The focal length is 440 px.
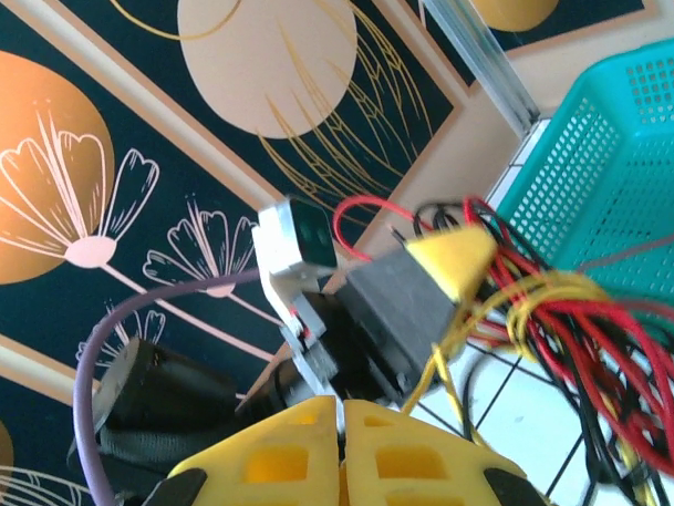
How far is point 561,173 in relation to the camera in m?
0.545

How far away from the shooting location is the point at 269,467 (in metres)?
0.072

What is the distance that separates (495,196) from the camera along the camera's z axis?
716 mm

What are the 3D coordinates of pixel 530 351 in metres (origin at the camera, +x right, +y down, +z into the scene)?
(0.083, 0.042, 0.186)

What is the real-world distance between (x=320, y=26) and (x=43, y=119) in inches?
14.83

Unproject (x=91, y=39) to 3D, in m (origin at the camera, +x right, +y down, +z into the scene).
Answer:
(-0.283, -0.246, 0.500)

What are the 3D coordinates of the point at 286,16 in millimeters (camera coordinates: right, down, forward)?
(-70, -323, 599)

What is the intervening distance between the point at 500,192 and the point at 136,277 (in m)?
0.563

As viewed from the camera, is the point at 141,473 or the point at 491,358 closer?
the point at 141,473

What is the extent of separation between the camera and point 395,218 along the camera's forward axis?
731 mm

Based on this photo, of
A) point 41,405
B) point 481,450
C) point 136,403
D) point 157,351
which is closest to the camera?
point 481,450

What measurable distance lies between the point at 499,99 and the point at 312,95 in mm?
356

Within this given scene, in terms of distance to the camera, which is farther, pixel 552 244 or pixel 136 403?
pixel 552 244

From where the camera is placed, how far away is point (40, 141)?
1.618 feet

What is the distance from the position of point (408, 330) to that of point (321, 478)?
0.453 ft

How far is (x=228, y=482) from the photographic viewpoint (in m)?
0.061

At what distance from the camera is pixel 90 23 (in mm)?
498

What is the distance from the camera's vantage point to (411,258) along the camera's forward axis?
0.645ft

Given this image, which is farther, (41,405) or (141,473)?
(41,405)

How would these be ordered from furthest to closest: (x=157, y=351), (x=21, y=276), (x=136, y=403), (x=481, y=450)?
(x=21, y=276), (x=157, y=351), (x=136, y=403), (x=481, y=450)

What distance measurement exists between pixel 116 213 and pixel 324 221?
385 mm

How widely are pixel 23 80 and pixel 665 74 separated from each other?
28.48 inches

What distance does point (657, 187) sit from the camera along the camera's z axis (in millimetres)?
505
